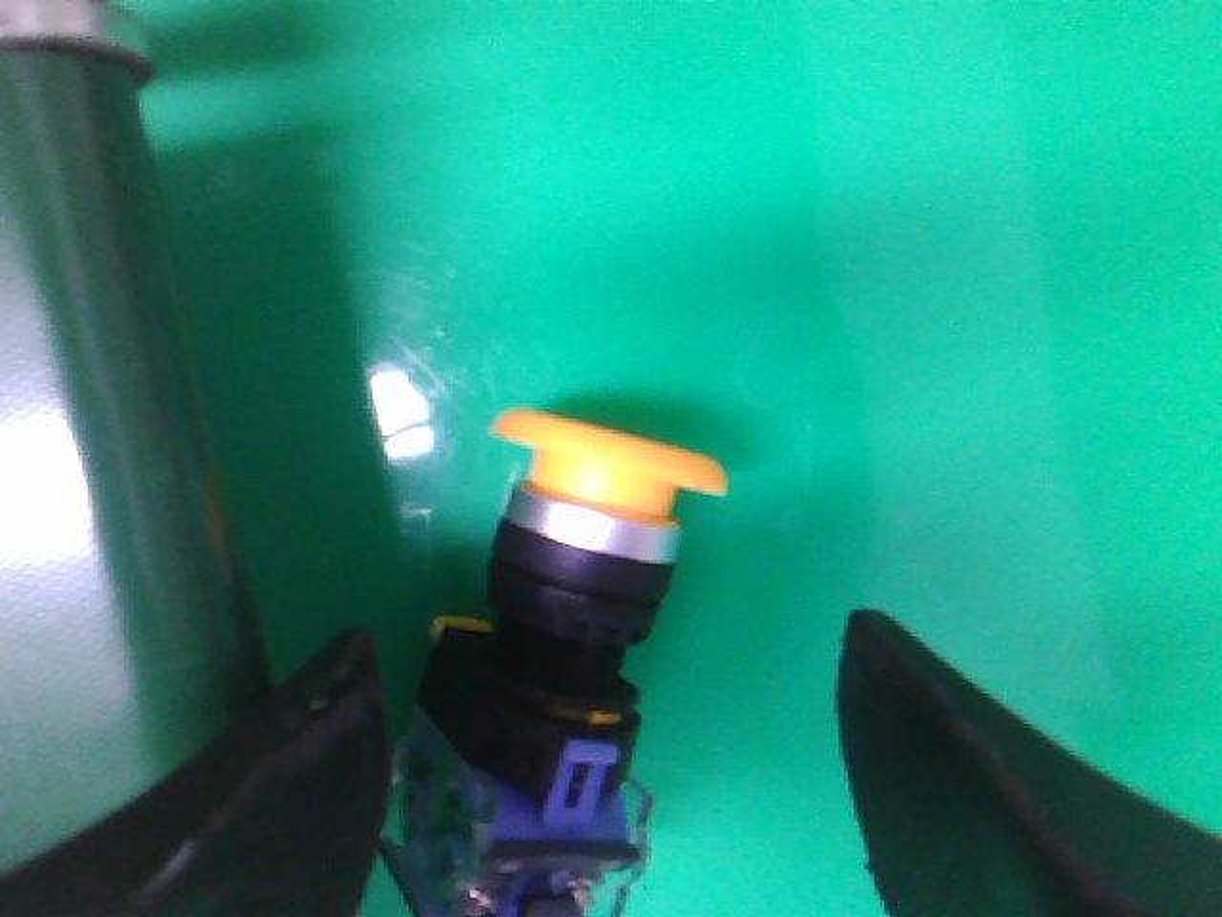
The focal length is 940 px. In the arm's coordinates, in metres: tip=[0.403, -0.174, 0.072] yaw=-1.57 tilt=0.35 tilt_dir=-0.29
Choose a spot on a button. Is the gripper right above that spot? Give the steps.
Button: pixel (573, 574)
Spot straight below the gripper: (611, 649)
Offset right in the picture ≈ -0.006 m
Offset up in the picture ≈ 0.011 m
Picture right, in the arm's axes = (cos(yaw), sin(yaw)) = (cos(-1.57), sin(-1.57)) = (0.001, -1.000)
Picture up, in the arm's axes = (-sin(yaw), cos(yaw)) = (1.000, 0.001)
Move = offset right × picture right + offset up × picture up = -0.006 × (0.001, -1.000) + 0.011 × (1.000, 0.001) = (0.011, 0.006) m
New position = tip + move = (0.403, -0.174) + (0.011, 0.006) = (0.414, -0.168) m
Distance to move = √(0.011² + 0.006²) = 0.013 m
Lined up (within 0.02 m)? 0.013 < 0.02, so yes
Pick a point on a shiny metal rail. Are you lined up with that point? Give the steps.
Shiny metal rail: pixel (75, 478)
Spot straight below the gripper: (611, 649)
Offset right in the picture ≈ -0.060 m
Offset up in the picture ≈ 0.029 m
Picture right, in the arm's axes = (cos(yaw), sin(yaw)) = (cos(-1.57), sin(-1.57)) = (0.001, -1.000)
Picture up, in the arm's axes = (-sin(yaw), cos(yaw)) = (1.000, 0.001)
Move = offset right × picture right + offset up × picture up = -0.060 × (0.001, -1.000) + 0.029 × (1.000, 0.001) = (0.029, 0.060) m
New position = tip + move = (0.403, -0.174) + (0.029, 0.060) = (0.432, -0.114) m
Distance to move = √(0.029² + 0.060²) = 0.067 m
Lined up (within 0.02 m)? 0.067 ≥ 0.02, so no
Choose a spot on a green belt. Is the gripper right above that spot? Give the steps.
Green belt: pixel (957, 287)
Spot straight below the gripper: (611, 649)
Offset right in the picture ≈ 0.069 m
Offset up in the picture ≈ 0.057 m
Picture right, in the arm's axes = (cos(yaw), sin(yaw)) = (cos(-1.57), sin(-1.57)) = (0.001, -1.000)
Picture up, in the arm's axes = (-sin(yaw), cos(yaw)) = (1.000, 0.001)
Move = offset right × picture right + offset up × picture up = 0.069 × (0.001, -1.000) + 0.057 × (1.000, 0.001) = (0.057, -0.069) m
New position = tip + move = (0.403, -0.174) + (0.057, -0.069) = (0.460, -0.243) m
Distance to move = √(0.057² + (-0.069)²) = 0.089 m
Lined up (within 0.02 m)? 0.089 ≥ 0.02, so no
